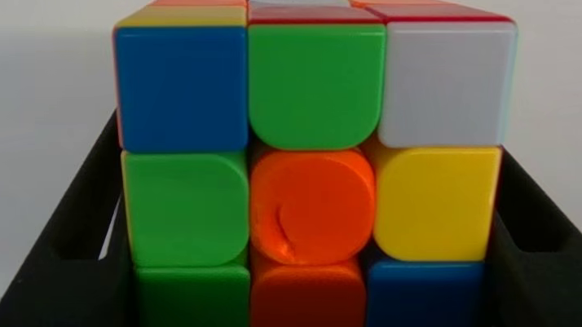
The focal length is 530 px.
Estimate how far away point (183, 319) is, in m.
0.09
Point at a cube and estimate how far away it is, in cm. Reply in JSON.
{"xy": [183, 187], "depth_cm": 7.9}
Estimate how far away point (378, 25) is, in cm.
7.3
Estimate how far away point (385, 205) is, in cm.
8.2
